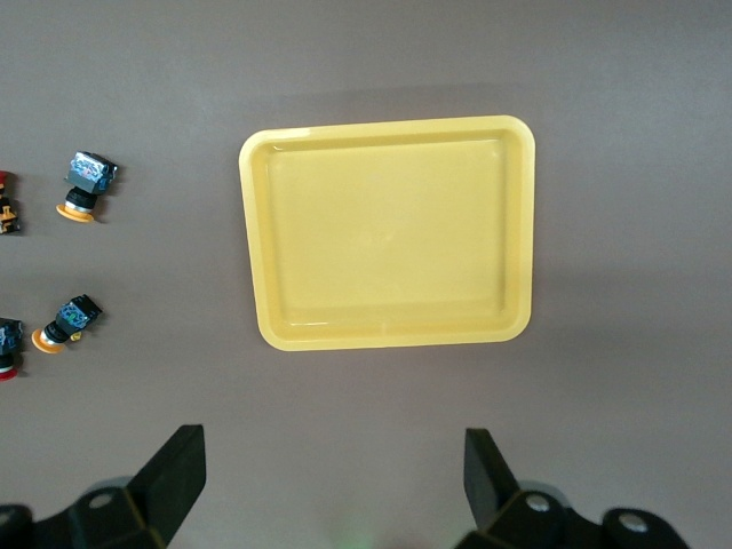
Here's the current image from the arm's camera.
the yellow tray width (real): 33.8 centimetres.
